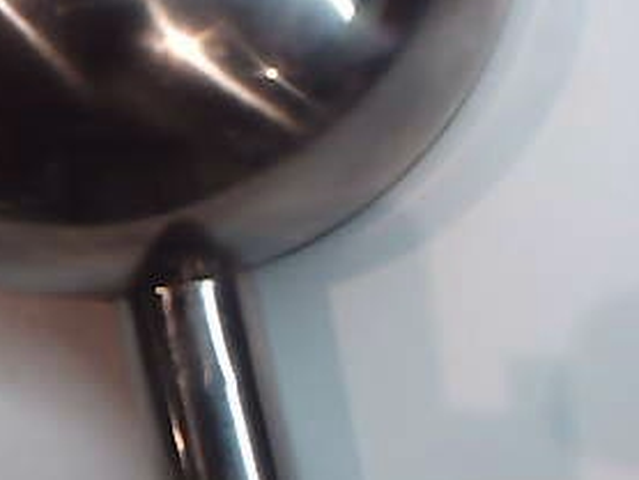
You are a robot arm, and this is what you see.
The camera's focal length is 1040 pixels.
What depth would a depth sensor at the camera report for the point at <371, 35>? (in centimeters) 12.1 centimeters
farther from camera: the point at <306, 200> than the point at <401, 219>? No
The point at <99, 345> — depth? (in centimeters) 15.6 centimeters
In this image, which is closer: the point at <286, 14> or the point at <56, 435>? The point at <286, 14>
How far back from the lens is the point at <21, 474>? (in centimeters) 15.5 centimeters
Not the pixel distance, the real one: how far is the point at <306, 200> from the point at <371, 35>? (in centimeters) 2.3 centimeters
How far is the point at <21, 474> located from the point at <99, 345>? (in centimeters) 2.2 centimeters
